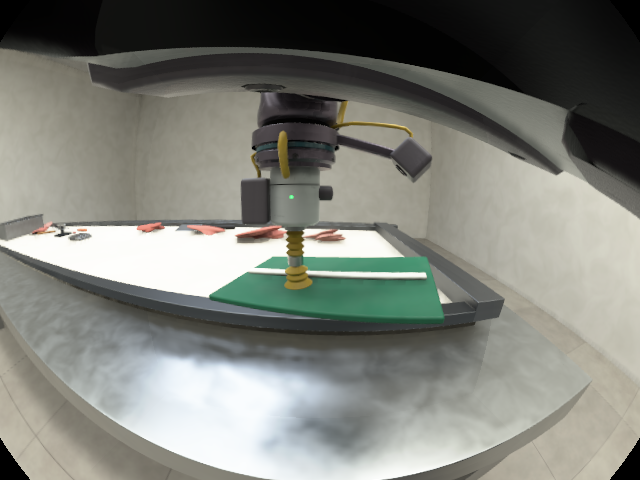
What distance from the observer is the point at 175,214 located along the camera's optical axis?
17.591 feet

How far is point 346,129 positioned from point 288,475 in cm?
552.4

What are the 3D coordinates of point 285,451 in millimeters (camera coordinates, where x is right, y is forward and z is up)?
(-34, 154, -210)

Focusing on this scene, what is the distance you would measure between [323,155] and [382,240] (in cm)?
80.2

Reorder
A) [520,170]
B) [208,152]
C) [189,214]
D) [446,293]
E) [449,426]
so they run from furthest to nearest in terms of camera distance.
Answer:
1. [189,214]
2. [208,152]
3. [520,170]
4. [446,293]
5. [449,426]

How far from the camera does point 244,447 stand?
15.1cm

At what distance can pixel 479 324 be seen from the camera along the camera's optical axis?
359mm

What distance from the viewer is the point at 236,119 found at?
15.741ft

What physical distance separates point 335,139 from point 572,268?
2916 millimetres

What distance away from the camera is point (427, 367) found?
271 millimetres

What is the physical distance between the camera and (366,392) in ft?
0.780

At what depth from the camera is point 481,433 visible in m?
0.141

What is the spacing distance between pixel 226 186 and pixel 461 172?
17.321ft

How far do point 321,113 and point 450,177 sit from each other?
497.5 cm

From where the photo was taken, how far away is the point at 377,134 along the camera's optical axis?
15.921 ft

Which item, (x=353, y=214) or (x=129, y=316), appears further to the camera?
(x=353, y=214)

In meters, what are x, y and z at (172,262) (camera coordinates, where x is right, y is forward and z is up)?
(-0.426, 0.558, -0.065)

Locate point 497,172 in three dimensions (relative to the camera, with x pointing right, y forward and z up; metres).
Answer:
(2.721, 2.623, 1.035)

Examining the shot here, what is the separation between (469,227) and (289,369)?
4243mm

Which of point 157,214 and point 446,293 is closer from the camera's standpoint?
point 446,293

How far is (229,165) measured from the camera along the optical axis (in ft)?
16.629

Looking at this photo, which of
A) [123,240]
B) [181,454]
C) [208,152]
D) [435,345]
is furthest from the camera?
[208,152]

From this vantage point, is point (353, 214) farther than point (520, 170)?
Yes
